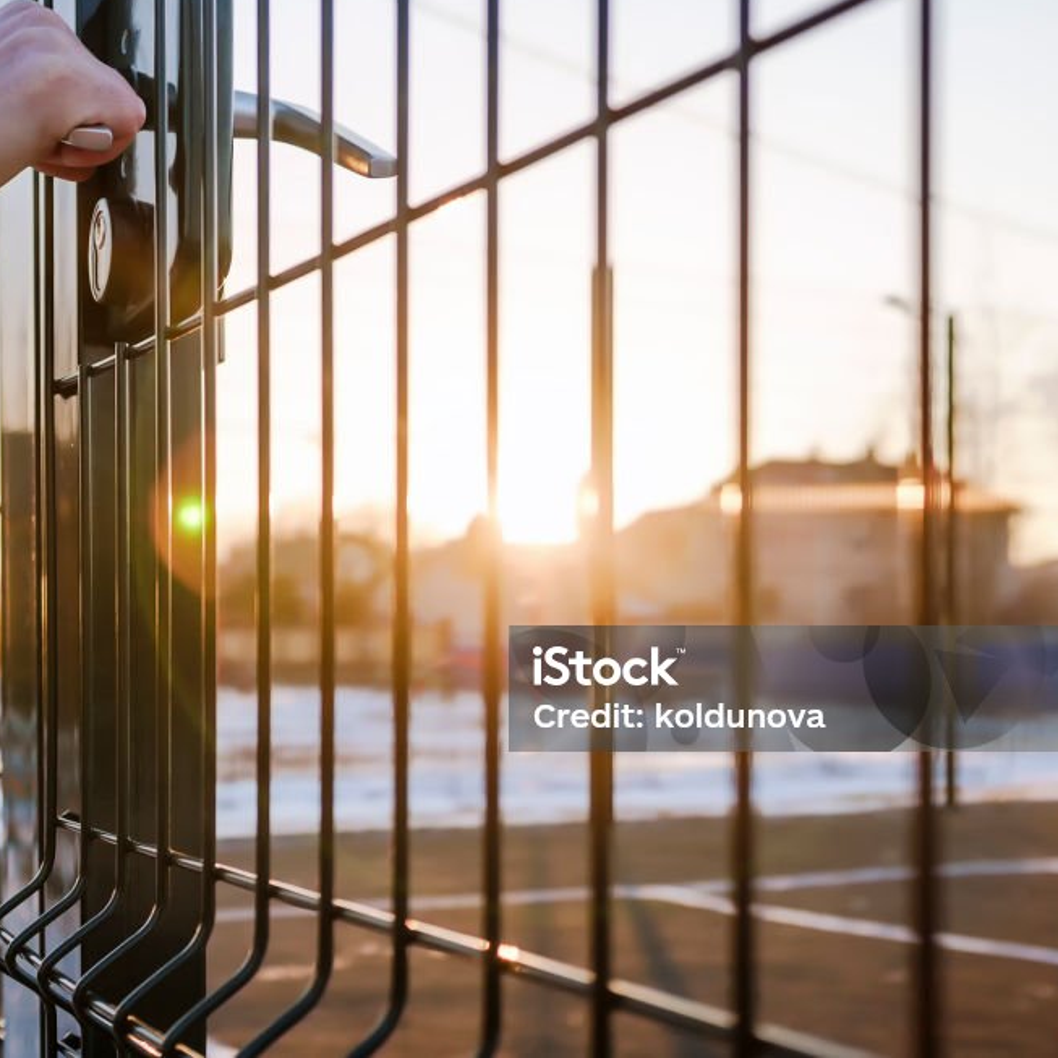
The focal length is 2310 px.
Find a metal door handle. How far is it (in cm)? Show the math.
Pixel: (250, 128)
Edge pixels: (60, 141), (396, 157)
Apparent span = sqrt((396 - 60)^2 + (157 - 141)^2) = 336 px
Physical span ≈ 13.0 cm
Distance = focal length * physical span / apparent span = 2310 * 13.0 / 336 = 89.4 cm
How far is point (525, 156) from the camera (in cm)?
73.8
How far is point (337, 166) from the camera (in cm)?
85.2
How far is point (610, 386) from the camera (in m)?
0.701
